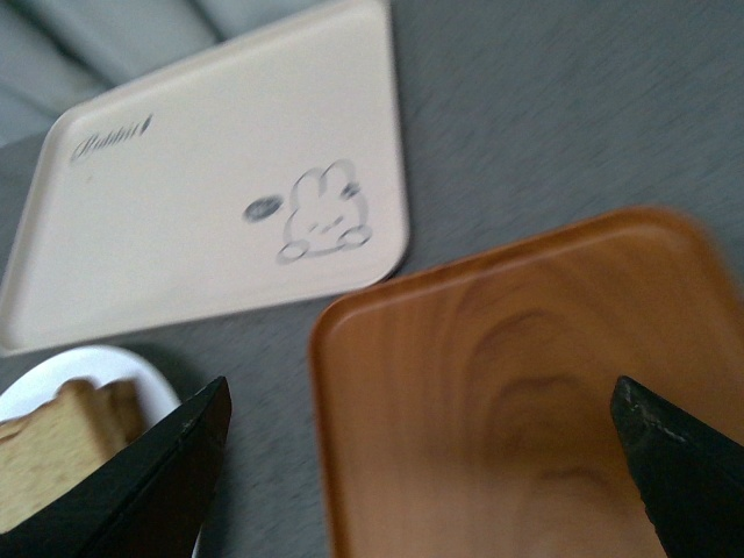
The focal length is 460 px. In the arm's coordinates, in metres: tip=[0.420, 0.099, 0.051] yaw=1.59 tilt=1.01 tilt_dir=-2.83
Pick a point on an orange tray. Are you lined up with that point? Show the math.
Orange tray: pixel (466, 374)
Spot straight below the gripper: (514, 448)
Error right in the image ≈ -0.021 m
Error up in the image ≈ 0.037 m
Image right, in the arm's axes = (cos(yaw), sin(yaw)) = (cos(1.59), sin(1.59)) = (-0.019, 1.000)
Image up, in the arm's axes = (-sin(yaw), cos(yaw)) = (-1.000, -0.019)
Move = error right * image right + error up * image up = -0.021 * (-0.019, 1.000) + 0.037 * (-1.000, -0.019) = (-0.037, -0.022) m
Goal = tip + move = (0.420, 0.099) + (-0.037, -0.022) = (0.383, 0.077) m
Distance to move = sqrt((-0.037)^2 + (-0.022)^2) = 0.043 m
Lined up (within 0.02 m)? 0.043 >= 0.02, so no
